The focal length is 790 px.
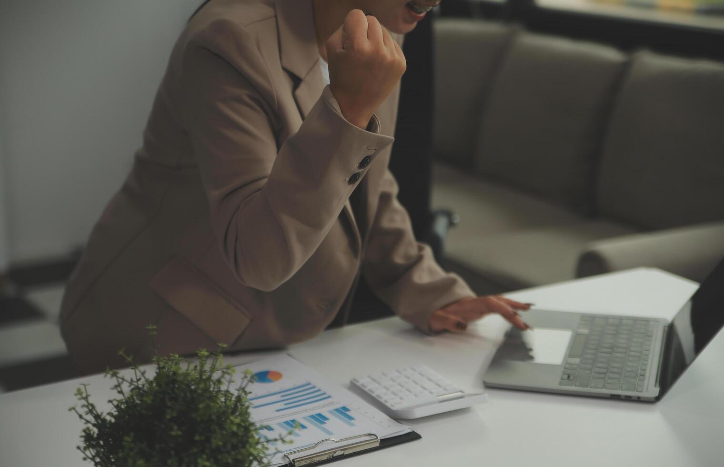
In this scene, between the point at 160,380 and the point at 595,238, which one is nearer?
the point at 160,380

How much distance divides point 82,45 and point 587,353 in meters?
2.09

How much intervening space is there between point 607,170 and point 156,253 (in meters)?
2.00

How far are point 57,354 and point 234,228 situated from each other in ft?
6.82

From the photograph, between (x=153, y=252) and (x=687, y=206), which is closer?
(x=153, y=252)

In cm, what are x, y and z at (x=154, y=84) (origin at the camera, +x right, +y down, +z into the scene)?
(-71, -51, 271)

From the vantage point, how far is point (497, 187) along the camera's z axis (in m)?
3.29

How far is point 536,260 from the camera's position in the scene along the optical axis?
2.48m

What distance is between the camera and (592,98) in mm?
2846

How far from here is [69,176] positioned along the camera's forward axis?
281 cm

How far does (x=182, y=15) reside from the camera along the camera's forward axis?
241cm

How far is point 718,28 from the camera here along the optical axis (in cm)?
278

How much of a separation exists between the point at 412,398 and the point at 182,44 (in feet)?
1.72

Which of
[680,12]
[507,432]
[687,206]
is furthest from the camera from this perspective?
[680,12]

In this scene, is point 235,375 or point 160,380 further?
point 235,375

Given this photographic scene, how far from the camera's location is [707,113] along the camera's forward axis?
243 centimetres

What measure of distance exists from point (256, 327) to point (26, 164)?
6.41 ft

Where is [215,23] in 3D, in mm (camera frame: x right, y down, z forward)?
(-176, -251, 950)

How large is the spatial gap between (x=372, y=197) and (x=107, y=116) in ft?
5.99

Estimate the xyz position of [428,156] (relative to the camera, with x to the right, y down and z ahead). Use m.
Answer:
(0.17, -0.20, 2.02)

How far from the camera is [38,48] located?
2.60m

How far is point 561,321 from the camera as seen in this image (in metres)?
1.26

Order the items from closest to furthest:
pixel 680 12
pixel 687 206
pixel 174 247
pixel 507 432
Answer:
pixel 507 432 → pixel 174 247 → pixel 687 206 → pixel 680 12
